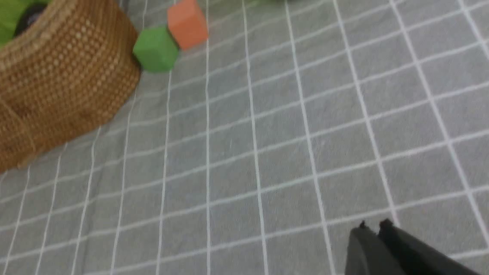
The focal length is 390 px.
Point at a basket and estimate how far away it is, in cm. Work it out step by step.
Position in the image: (36, 86)
Edge pixels: (6, 44), (73, 138)
Size in pixels = √((73 - 6)² + (138 - 44)²) = 115 px
Real size ≈ 13.0 cm
Distance from the camera = focal length · real size / size in pixels = 390 · 13.0 / 115 = 44.1 cm
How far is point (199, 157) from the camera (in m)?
0.382
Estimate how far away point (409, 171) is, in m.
0.286
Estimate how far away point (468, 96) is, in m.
0.294
